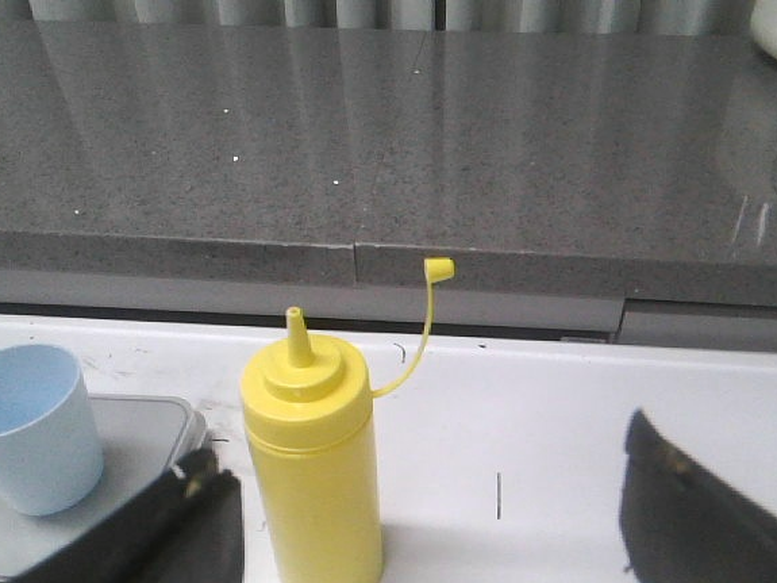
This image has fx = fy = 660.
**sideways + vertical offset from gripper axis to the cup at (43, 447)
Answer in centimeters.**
Left 20 cm, down 12 cm.

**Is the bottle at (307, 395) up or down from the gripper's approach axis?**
Down.

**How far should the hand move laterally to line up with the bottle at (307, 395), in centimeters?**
Left 5 cm.

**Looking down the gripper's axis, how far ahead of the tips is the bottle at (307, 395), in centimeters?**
Roughly 16 cm.

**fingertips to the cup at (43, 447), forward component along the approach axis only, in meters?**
Roughly 0.21 m.

